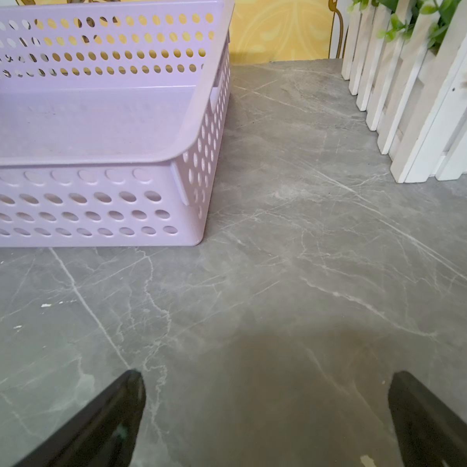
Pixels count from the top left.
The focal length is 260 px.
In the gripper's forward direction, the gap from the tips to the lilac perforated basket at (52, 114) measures 26.5cm.
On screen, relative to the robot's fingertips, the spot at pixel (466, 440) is lower.
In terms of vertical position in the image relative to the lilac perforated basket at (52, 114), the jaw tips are further down.
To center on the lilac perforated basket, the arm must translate left.
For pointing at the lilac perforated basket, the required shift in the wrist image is up.
